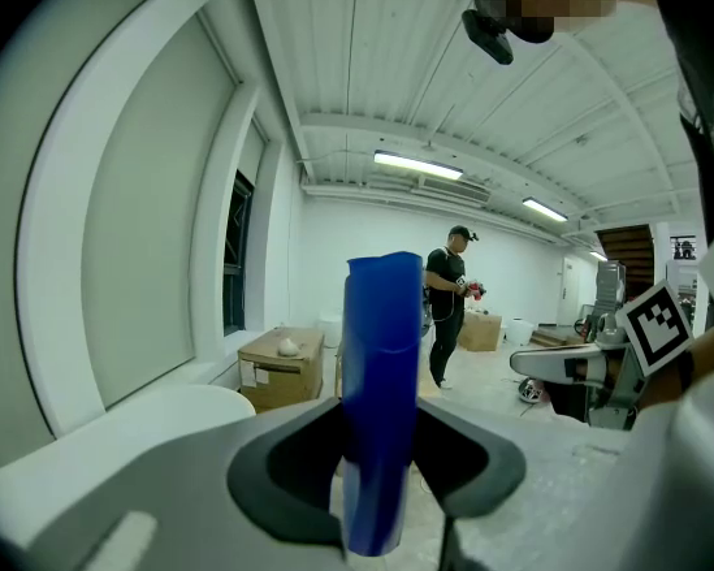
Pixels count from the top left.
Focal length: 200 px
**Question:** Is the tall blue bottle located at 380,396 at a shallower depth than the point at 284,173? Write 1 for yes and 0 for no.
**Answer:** 1

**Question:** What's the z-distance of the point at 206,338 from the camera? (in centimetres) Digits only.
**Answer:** 109.0

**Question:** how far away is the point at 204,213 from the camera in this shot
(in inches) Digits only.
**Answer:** 42.3

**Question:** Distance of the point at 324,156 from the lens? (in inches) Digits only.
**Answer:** 97.6

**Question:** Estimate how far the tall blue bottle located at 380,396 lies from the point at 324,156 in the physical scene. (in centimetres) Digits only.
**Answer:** 305.7

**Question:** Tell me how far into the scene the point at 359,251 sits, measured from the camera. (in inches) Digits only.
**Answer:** 131.3

